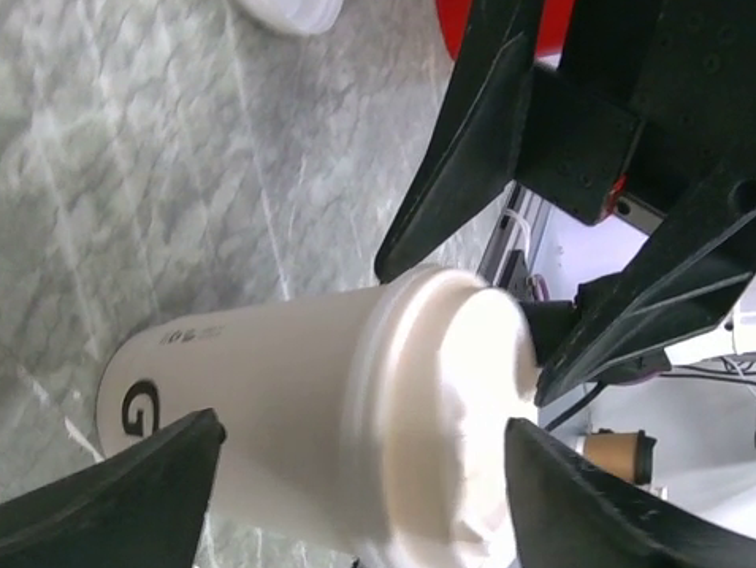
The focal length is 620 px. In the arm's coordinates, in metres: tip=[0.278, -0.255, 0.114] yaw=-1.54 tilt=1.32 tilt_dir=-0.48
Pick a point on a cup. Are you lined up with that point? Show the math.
Cup: at (306, 432)
Where the gripper would land if lowered vertically: (358, 428)
Offset right in the image ≈ -0.005 m
Offset up in the image ≈ -0.001 m
Image right, in the arm's axes = (cos(yaw), sin(yaw)) = (cos(-1.54), sin(-1.54)) = (0.031, -1.000)
Image up, in the arm's axes = (-sin(yaw), cos(yaw)) = (1.000, 0.031)
Move = offset right × image right + offset up × image up = -0.005 × (0.031, -1.000) + (-0.001) × (1.000, 0.031) = (-0.001, 0.005) m
Target = tip + move = (0.278, -0.255) + (-0.001, 0.005) = (0.277, -0.250) m
Length of the move = √((-0.001)² + 0.005²) = 0.005 m
Lined up (within 0.02 m)? 0.005 < 0.02, so yes
